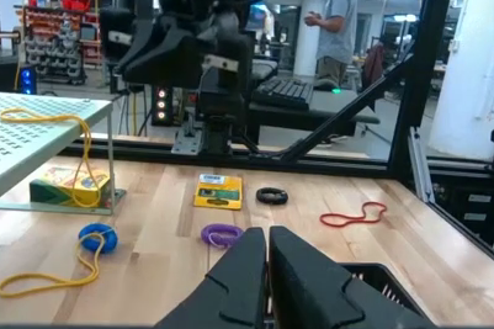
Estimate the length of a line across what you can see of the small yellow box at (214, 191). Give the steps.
Physical span ≈ 7.3 cm
Opposite edges: (196, 189), (242, 194)
Apparent span = √((242 - 196)² + (194 - 189)²) = 46 px
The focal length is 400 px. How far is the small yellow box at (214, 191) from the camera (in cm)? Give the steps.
Distance from the camera = focal length × physical span / apparent span = 400 × 7.3 / 46 = 63.5 cm
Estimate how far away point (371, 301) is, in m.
0.066
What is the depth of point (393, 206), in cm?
66.5
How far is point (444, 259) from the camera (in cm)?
50.7
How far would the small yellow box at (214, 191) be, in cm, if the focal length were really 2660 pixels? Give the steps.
Distance from the camera = focal length × physical span / apparent span = 2660 × 7.3 / 46 = 422.1 cm
